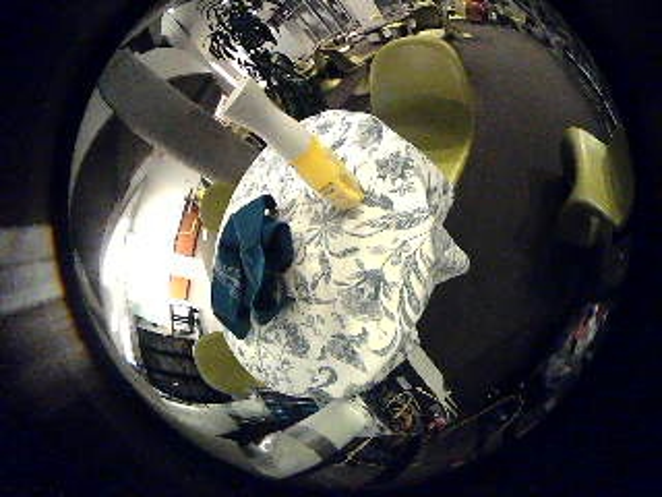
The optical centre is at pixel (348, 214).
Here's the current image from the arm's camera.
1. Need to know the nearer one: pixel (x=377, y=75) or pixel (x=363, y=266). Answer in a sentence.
Of pixel (x=377, y=75) and pixel (x=363, y=266), the lower depth value goes to pixel (x=363, y=266).
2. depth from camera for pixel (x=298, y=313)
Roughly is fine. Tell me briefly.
Looking through the camera, pixel (x=298, y=313) is about 10 inches away.
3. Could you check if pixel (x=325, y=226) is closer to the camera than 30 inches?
Yes.
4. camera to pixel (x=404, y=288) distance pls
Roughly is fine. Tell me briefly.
The range from the camera to pixel (x=404, y=288) is 8 inches.
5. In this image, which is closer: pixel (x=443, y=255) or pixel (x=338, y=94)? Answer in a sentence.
For pixel (x=443, y=255) versus pixel (x=338, y=94), closer to the camera is pixel (x=443, y=255).
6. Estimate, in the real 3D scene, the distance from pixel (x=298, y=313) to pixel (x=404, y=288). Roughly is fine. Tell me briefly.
Going straight from pixel (x=298, y=313) to pixel (x=404, y=288) covers 8 inches.
